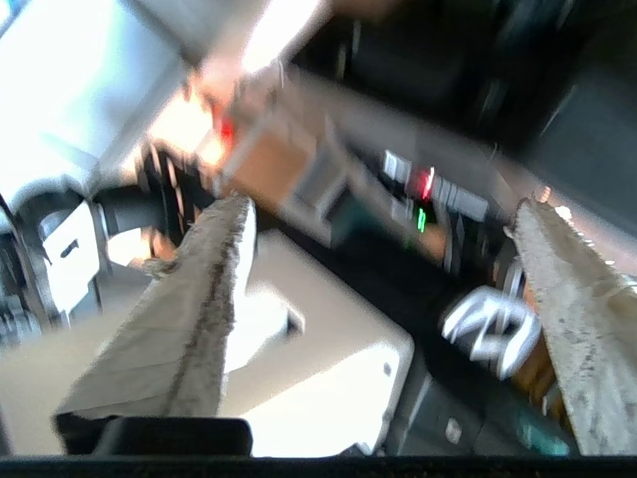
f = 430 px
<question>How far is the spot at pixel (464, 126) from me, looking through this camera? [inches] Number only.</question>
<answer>11.0</answer>
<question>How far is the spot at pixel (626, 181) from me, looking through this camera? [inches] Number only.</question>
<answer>10.0</answer>
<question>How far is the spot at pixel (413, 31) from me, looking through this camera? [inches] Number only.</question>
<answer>13.0</answer>
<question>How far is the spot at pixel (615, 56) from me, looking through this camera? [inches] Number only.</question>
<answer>10.2</answer>
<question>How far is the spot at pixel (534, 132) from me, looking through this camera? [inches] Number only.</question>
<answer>9.9</answer>
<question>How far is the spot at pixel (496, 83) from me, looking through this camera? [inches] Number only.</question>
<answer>11.1</answer>
